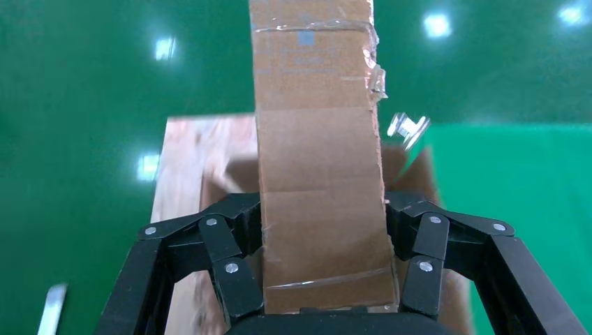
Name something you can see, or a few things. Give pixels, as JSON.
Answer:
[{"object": "box", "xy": [317, 174]}]

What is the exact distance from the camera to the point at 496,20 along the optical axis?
62.4 cm
